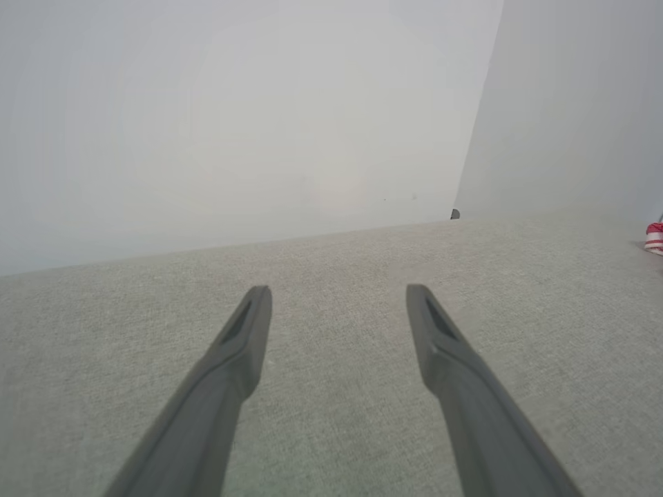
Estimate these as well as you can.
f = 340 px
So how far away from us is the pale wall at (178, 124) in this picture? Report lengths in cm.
44.9 centimetres.

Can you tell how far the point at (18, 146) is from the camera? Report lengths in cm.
39.5 centimetres.

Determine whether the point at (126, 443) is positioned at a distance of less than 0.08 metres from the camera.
No.

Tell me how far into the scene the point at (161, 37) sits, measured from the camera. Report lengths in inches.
15.3 inches.

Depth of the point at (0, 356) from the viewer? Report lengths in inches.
7.9 inches.

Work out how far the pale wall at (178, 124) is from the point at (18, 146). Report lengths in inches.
7.2 inches.

